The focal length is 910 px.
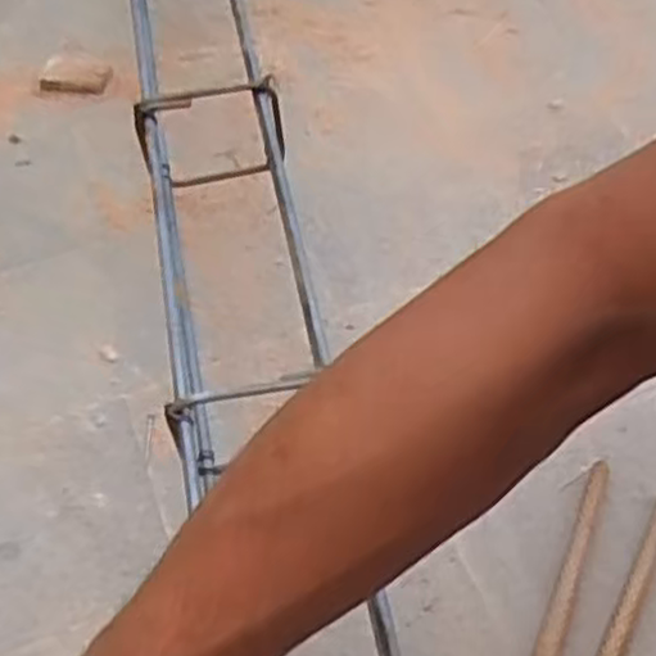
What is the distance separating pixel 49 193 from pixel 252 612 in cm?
55.7

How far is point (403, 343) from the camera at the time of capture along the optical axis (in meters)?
0.279

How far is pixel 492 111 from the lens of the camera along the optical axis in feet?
2.625

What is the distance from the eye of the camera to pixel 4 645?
0.545m

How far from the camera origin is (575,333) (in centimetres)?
26.8

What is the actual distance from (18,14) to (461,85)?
17.63 inches

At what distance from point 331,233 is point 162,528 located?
273 millimetres

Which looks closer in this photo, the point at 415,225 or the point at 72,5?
the point at 415,225

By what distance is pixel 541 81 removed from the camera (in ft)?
2.682

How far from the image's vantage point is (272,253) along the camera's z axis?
71.4cm

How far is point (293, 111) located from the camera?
0.799m

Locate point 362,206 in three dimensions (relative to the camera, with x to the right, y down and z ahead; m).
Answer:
(0.029, -0.098, 0.734)

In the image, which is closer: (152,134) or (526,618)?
(526,618)

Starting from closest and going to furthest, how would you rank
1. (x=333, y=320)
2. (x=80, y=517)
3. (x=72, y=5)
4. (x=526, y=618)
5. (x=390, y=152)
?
(x=526, y=618)
(x=80, y=517)
(x=333, y=320)
(x=390, y=152)
(x=72, y=5)

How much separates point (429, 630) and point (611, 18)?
0.634 metres

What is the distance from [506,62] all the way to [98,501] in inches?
21.05

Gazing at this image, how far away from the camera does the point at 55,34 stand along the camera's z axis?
908 mm

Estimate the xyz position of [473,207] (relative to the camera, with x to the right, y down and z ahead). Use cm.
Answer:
(11.8, -9.8, 73.2)

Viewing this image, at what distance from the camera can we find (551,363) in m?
0.273

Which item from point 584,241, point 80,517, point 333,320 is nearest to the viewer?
point 584,241

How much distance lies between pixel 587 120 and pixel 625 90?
0.059 m

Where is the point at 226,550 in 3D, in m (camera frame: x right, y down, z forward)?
(-0.034, 0.074, 0.304)
